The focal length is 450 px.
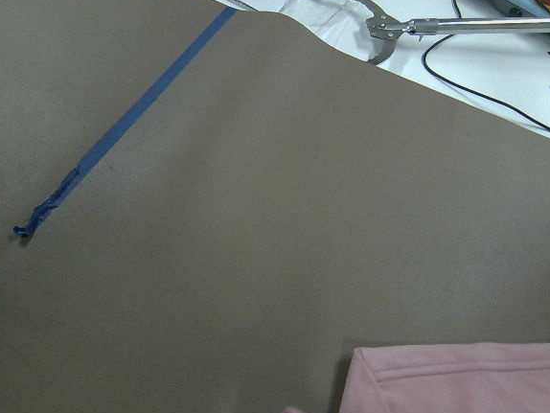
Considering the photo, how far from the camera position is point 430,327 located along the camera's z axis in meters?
0.25

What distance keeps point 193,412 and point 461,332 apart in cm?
14.9

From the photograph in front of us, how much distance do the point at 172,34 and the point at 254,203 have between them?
16.7 centimetres

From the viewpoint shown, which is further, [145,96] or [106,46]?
[106,46]

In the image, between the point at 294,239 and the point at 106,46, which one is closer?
the point at 294,239

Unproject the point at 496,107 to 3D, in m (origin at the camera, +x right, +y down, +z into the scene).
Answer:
(0.262, -0.117, 0.531)

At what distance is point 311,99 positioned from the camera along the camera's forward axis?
13.05 inches

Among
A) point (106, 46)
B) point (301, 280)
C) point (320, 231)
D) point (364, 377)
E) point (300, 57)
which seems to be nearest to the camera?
point (364, 377)

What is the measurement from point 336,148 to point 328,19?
326 millimetres

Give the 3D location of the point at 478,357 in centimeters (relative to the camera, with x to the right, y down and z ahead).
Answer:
(11.0, 8.2, 24.1)

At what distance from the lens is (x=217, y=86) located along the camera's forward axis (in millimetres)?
323

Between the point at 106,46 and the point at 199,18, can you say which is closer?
the point at 106,46

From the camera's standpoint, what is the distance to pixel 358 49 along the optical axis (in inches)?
21.43

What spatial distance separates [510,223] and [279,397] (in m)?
0.19

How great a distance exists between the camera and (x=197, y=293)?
23.5cm

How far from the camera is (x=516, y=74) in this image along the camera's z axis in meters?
0.57

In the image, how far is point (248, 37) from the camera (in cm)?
35.9

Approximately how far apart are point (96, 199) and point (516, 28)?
55.6cm

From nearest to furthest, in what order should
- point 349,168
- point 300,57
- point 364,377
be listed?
point 364,377 < point 349,168 < point 300,57

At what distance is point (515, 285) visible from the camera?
27.1cm

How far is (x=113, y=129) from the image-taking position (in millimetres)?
286

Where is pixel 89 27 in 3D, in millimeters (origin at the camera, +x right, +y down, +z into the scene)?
(-141, -136, 336)

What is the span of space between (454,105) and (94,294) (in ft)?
0.96
